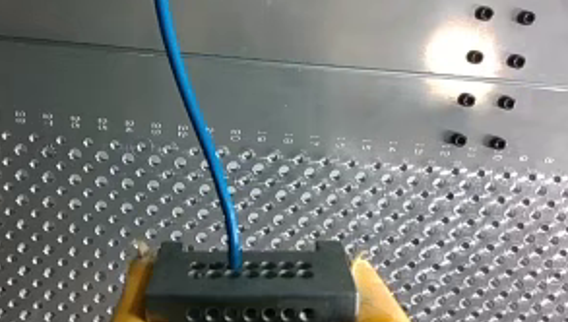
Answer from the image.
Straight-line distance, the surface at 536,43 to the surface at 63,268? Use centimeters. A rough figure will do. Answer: About 40 cm.
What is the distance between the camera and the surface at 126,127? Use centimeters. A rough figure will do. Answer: The camera is 43 cm from the surface at 126,127.
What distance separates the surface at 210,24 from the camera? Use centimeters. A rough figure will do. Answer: It's about 42 cm away.
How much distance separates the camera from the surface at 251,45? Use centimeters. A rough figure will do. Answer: About 42 cm.
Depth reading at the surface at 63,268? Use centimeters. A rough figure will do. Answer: It's roughly 45 cm from the lens.
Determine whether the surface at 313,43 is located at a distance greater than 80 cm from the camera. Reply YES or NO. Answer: NO.
